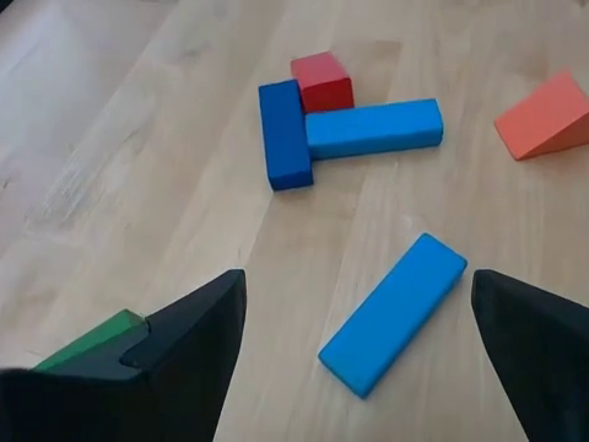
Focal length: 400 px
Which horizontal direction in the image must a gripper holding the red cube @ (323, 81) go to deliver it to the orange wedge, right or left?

Right.

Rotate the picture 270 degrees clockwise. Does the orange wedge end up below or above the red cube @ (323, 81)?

Above.

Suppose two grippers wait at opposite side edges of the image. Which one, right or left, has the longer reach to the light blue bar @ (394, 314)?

Left.

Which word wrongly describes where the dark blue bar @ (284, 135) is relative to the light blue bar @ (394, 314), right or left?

Right.

